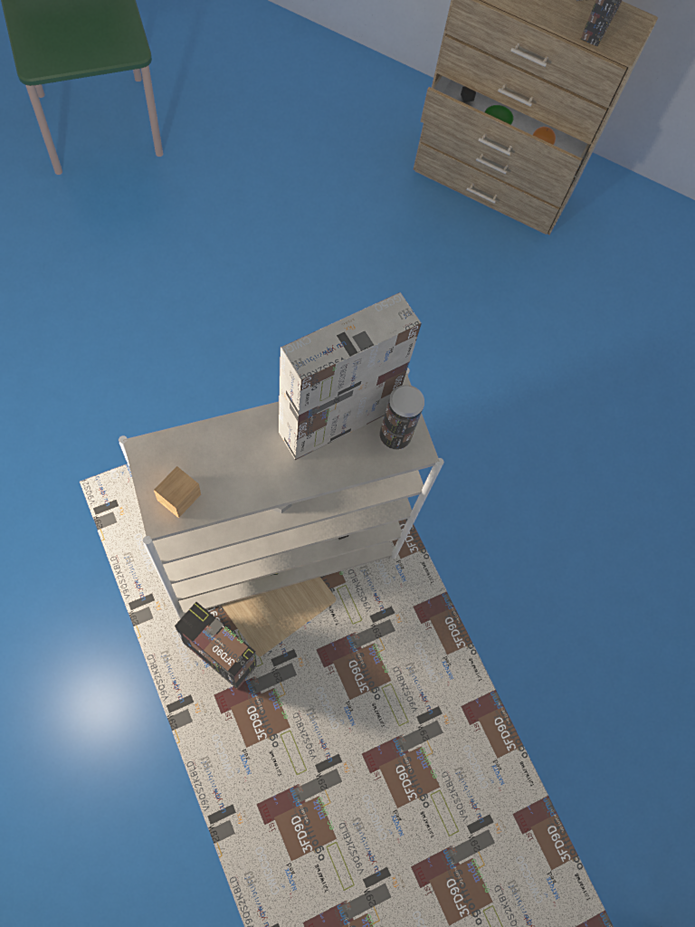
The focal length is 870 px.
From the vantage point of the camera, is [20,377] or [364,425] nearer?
[364,425]

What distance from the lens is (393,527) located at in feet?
5.90

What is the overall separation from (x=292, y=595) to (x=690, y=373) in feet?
6.47

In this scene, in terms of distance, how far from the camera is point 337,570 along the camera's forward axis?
1897mm

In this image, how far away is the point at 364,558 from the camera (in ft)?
6.27

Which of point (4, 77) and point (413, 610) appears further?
point (4, 77)

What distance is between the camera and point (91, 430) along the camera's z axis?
2894mm

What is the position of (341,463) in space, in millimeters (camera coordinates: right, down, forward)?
(-9, -1, 1395)

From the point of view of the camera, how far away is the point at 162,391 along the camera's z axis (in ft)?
9.73

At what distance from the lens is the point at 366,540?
1.78 metres

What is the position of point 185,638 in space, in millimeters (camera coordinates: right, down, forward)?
(-318, 342, 1704)

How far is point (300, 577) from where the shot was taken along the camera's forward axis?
188.4 centimetres

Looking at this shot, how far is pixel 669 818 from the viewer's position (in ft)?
8.50

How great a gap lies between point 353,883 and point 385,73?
306.8cm

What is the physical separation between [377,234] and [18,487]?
1.57 meters

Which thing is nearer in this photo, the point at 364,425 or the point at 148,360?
the point at 364,425

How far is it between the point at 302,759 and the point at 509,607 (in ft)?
3.95
